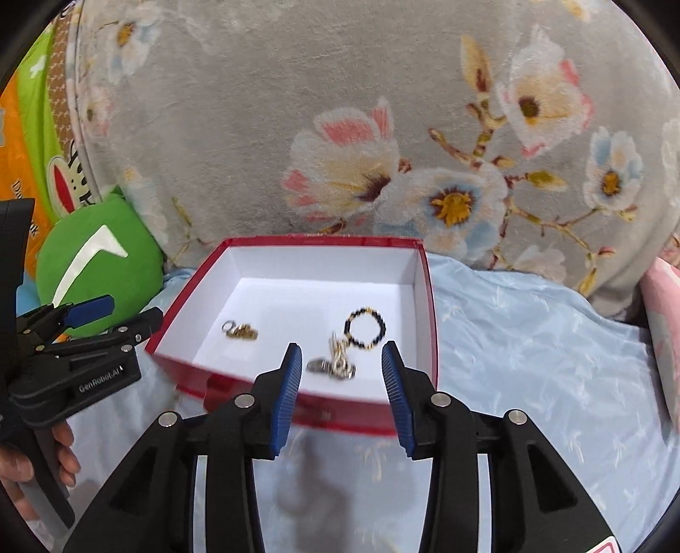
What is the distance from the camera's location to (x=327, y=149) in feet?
1.081

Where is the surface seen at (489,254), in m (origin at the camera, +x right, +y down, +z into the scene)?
(0.265, -0.057, 0.417)

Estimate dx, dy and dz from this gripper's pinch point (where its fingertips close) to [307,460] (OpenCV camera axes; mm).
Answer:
(-37, 149, 105)

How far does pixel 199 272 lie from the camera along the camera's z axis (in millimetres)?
362

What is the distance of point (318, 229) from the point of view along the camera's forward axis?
0.435 meters

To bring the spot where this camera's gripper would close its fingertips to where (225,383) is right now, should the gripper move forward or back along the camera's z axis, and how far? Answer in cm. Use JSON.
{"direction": "forward", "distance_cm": 10.4}

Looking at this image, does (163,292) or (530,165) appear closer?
(530,165)

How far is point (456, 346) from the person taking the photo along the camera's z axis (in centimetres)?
33.3

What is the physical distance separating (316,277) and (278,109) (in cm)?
27.8

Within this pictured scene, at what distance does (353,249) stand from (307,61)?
11.17 inches

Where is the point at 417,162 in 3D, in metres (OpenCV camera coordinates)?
(0.105, -0.171, 0.325)

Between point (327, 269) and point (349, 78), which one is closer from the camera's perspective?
point (349, 78)

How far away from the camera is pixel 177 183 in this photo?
0.382 m

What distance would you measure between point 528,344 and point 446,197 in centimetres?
25.1

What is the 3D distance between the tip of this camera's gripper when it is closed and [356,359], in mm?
213

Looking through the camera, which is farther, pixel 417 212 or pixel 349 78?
pixel 417 212

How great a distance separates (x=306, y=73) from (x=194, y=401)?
0.451 metres

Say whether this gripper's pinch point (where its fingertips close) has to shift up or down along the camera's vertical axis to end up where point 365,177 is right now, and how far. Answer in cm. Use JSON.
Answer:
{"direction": "up", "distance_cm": 19.2}

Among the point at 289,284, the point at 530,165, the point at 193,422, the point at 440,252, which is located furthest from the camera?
the point at 289,284

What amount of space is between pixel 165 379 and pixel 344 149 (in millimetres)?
424

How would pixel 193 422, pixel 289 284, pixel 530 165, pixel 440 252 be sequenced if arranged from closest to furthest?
pixel 193 422 < pixel 530 165 < pixel 440 252 < pixel 289 284

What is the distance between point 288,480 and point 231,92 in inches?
19.21

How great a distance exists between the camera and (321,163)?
0.346 meters

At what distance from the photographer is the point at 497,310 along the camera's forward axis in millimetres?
352

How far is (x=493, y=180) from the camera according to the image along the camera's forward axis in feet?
1.028

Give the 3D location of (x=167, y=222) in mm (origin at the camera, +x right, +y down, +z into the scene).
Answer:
(-361, -131, 448)

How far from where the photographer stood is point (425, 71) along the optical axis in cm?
22.9
